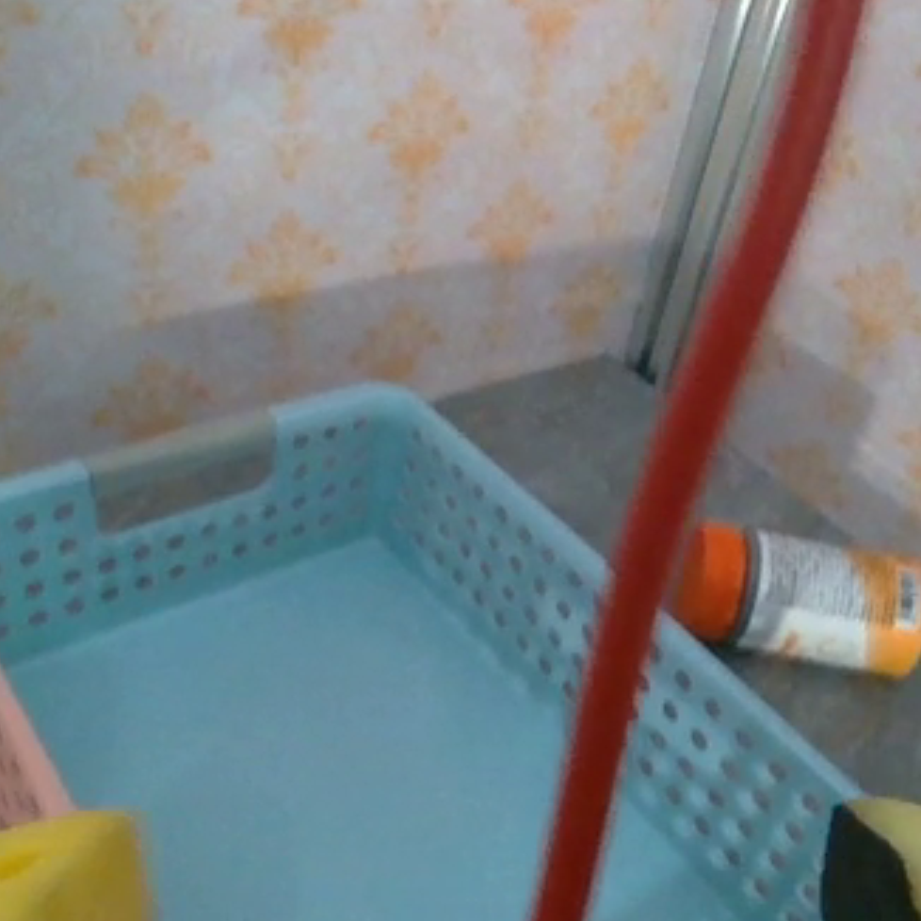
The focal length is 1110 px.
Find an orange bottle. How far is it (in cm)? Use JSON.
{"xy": [806, 597], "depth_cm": 48.5}
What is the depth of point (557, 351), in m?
0.707
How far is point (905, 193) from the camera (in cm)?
59.2
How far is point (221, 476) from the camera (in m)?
0.458
